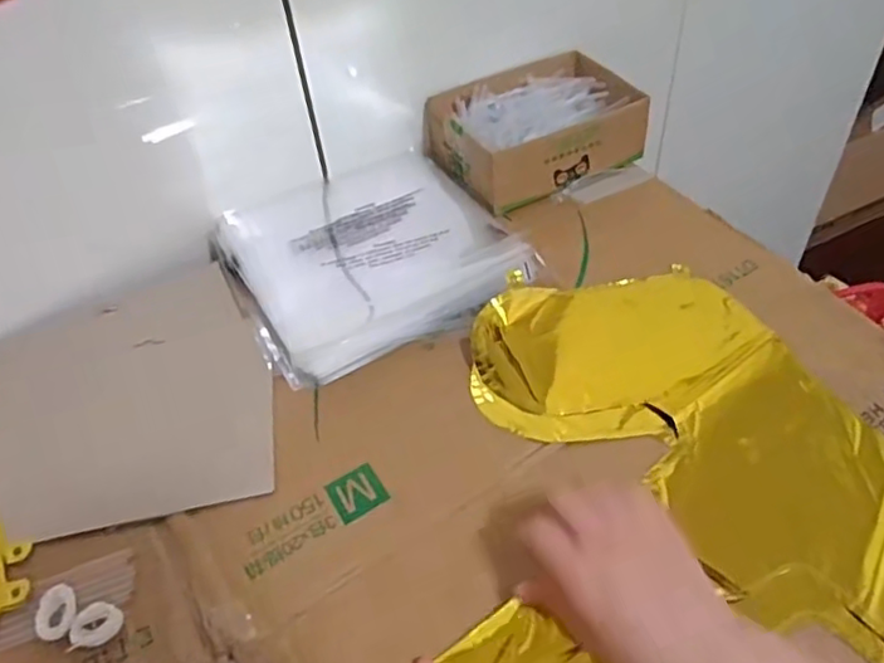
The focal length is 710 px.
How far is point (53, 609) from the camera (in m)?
0.407
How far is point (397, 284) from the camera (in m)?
0.613
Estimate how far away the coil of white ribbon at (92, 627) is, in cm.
40.7
